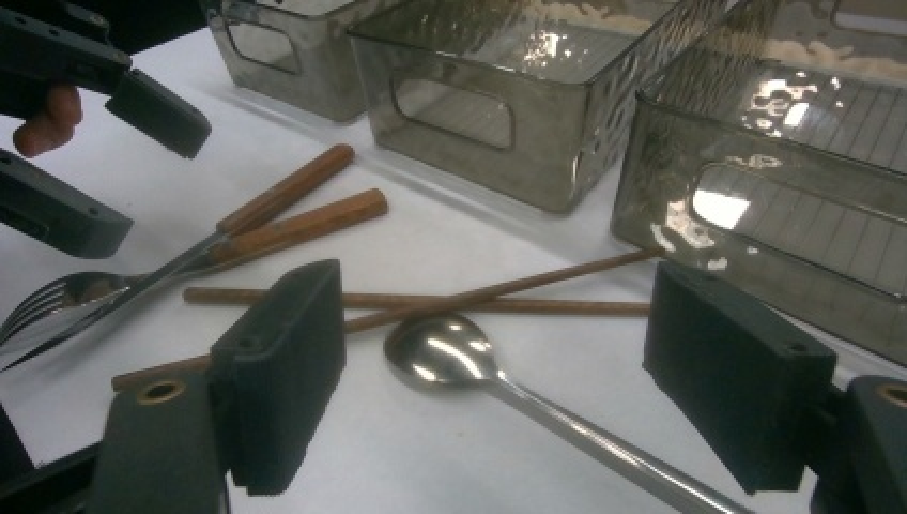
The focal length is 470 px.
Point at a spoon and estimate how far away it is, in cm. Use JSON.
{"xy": [435, 348], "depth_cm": 20.3}
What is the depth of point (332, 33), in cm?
30.1
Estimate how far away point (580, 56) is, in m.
0.395
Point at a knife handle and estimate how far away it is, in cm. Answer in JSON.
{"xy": [259, 210], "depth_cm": 26.6}
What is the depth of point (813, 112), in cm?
31.1
